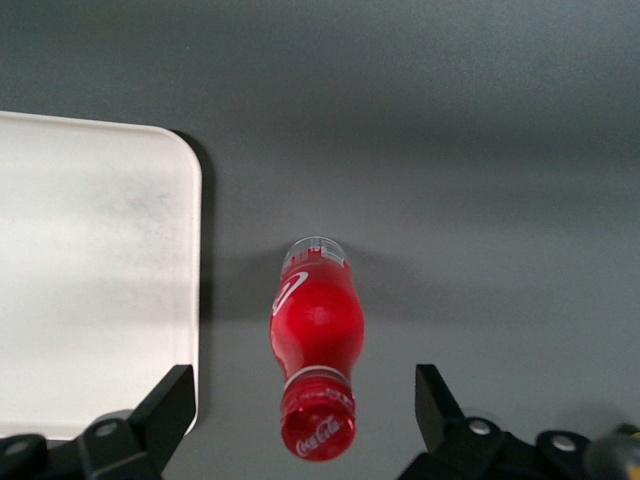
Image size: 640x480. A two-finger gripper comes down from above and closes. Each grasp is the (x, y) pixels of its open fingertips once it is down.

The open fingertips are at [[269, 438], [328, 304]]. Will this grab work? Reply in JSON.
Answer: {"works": true}

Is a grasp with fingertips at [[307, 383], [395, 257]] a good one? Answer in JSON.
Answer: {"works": false, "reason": "finger_hits_object"}

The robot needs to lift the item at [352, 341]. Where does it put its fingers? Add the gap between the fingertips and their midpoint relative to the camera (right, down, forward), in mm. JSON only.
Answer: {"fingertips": [[255, 372], [375, 360]], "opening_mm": 50, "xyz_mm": [-4, 53, 160]}

